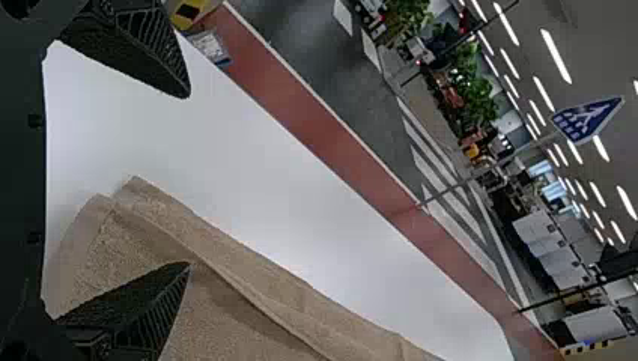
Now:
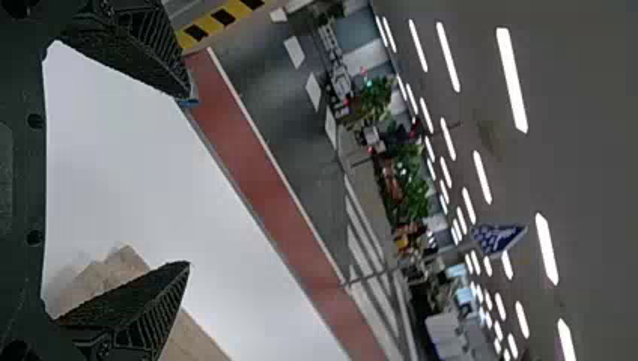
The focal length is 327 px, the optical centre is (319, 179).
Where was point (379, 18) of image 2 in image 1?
out of view
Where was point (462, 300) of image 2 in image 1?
[551, 196]
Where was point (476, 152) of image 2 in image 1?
[543, 30]
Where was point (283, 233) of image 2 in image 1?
[348, 169]
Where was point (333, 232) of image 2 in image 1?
[397, 157]
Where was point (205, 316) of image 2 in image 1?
[288, 249]
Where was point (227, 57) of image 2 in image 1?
[246, 6]
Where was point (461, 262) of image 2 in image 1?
[543, 158]
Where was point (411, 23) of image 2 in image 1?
out of view
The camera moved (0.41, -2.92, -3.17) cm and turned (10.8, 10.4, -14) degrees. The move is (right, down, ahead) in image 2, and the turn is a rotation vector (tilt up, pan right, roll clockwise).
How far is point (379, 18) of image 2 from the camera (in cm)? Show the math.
Same point in image 1: out of view, so can't triangulate
Estimated depth ≈ 1253.4 cm
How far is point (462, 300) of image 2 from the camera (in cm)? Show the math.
Same point in image 1: (551, 196)
Lens distortion: small
Without the rotation = (551, 196) rotated by (-10.8, -10.4, 14) degrees = (462, 300)
Parallax in x = 462 - 462 = 0 px, too small to triangulate
Estimated depth ≈ 1053.7 cm
